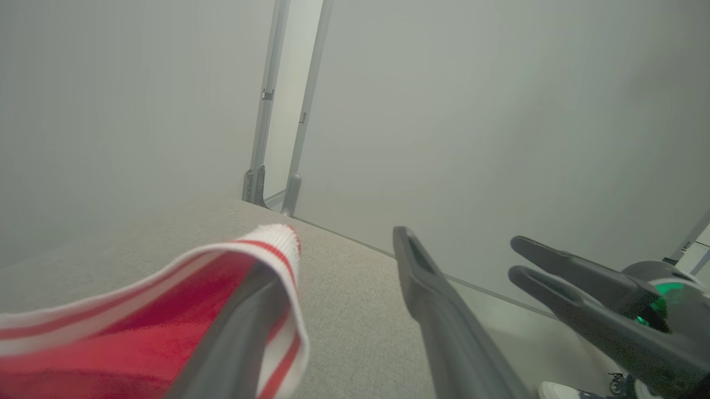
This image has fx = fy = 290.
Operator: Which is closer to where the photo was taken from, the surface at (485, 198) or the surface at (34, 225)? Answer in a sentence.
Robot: That's the surface at (34, 225).
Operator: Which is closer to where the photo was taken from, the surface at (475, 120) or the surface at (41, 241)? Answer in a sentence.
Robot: That's the surface at (41, 241).
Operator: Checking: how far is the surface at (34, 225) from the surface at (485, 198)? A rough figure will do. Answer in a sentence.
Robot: They're about 99 centimeters apart.
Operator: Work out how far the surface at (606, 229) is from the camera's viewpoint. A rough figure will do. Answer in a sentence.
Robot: Its depth is about 78 centimeters.
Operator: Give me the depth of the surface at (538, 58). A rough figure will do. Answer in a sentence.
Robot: The surface at (538, 58) sits about 71 centimeters away.
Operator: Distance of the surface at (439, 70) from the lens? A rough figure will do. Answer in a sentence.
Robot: That's 77 centimeters.
